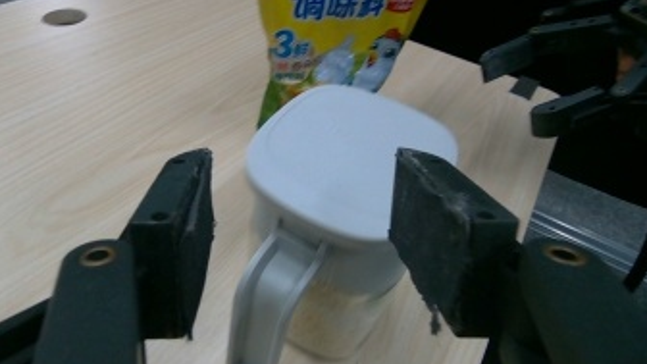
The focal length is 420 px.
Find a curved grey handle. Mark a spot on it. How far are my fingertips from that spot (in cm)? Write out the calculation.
Where the fingertips would meet: at (305, 178), depth ~ 11.4 cm
Curved grey handle: at (287, 260), depth ~ 15.6 cm
Ahead = object depth - fingertip depth = 15.6 - 11.4 = 4.2 cm
Right of the fingertips ~ -0.3 cm
Down from the fingertips ~ 3.4 cm
Straight-line distance = sqrt(ahead**2 + right**2 + down**2) = sqrt(4.2**2 + (-0.3)**2 + 3.4**2) = 5.4 cm
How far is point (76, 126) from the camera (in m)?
0.345
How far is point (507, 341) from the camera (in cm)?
7.0
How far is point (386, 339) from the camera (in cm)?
23.0
